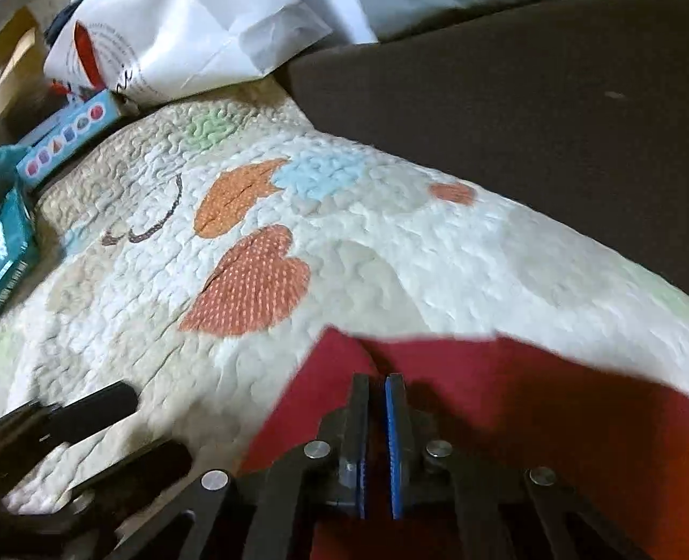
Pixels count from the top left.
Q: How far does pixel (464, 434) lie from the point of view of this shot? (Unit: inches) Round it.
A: 5 inches
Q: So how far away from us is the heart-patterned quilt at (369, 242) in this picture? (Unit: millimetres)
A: 212 millimetres
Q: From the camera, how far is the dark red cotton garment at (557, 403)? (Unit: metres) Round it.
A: 0.11 metres
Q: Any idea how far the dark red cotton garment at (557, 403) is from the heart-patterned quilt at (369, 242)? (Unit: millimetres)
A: 146 millimetres
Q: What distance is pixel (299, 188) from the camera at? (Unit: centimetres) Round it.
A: 27 centimetres
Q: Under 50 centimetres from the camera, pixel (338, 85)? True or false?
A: true
